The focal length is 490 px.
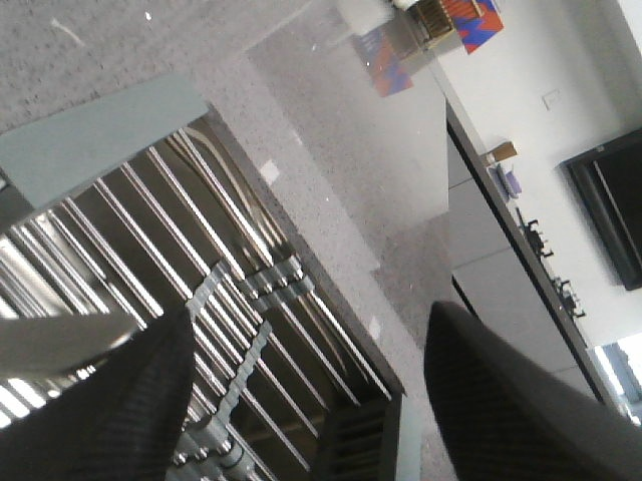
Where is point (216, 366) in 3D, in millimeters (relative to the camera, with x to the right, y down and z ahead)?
(-68, 107, 361)

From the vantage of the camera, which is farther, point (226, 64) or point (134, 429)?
point (226, 64)

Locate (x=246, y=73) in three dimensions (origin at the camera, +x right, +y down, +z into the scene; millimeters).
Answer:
(-61, -142, 482)

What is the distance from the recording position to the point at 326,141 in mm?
592

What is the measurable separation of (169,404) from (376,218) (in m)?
0.538

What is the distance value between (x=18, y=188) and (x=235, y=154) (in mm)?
203

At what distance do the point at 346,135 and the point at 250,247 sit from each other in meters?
0.317

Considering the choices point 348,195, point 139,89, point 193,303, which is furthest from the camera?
point 348,195

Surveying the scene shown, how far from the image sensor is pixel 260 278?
40.7 cm

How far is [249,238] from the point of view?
40.1cm

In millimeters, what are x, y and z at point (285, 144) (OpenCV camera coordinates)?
(-24, -74, 486)

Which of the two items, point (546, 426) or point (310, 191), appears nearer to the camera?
point (546, 426)

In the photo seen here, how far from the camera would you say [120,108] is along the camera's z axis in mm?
300

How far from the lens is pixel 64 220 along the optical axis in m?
0.274

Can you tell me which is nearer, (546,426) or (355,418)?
(546,426)

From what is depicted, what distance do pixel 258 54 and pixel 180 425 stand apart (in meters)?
0.475

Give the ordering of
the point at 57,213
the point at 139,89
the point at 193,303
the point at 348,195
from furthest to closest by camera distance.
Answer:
1. the point at 348,195
2. the point at 193,303
3. the point at 139,89
4. the point at 57,213

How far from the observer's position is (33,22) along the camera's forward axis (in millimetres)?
273

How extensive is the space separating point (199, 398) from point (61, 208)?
15.2cm

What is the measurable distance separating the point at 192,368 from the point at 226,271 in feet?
0.918

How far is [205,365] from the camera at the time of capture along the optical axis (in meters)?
0.348

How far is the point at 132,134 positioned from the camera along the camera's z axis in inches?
11.72

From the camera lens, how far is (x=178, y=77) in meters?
0.370
